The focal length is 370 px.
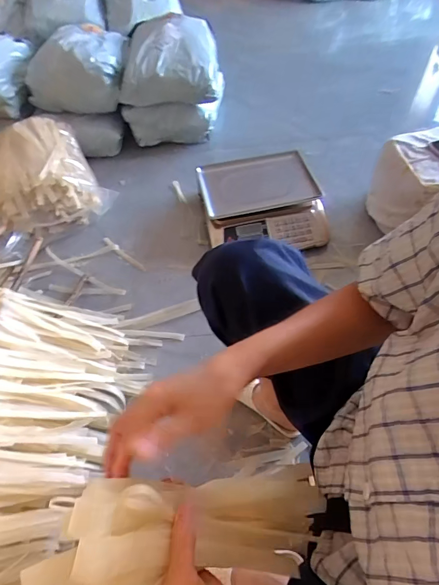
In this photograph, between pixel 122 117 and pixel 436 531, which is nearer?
pixel 436 531

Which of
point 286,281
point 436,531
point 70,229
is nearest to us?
point 436,531

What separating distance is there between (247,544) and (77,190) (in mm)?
1018

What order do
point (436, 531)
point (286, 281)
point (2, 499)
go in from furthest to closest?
point (2, 499)
point (286, 281)
point (436, 531)

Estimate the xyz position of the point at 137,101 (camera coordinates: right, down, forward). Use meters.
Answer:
(-0.289, -0.672, 1.290)

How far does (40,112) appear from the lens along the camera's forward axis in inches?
49.55

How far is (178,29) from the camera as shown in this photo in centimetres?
129.5

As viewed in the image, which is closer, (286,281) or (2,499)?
(286,281)

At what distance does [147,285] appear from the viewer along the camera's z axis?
1.006 m

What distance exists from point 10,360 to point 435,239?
0.773 metres

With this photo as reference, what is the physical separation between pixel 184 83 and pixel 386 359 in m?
1.220

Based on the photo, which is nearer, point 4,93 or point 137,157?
point 4,93

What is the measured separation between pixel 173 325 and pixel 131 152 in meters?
0.800

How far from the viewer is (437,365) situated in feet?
0.786

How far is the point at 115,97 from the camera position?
4.327 feet

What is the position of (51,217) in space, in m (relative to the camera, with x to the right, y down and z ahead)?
(-0.507, -0.227, 1.105)

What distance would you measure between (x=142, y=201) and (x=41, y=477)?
84.0cm

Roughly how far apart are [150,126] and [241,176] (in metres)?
0.490

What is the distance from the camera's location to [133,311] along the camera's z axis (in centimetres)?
96.9

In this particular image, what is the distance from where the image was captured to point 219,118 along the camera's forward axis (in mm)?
1335

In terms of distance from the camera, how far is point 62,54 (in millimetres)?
1203

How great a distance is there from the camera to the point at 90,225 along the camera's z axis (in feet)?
3.826

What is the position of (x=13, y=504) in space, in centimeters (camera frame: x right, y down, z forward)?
(-34.5, 35.5, 61.4)
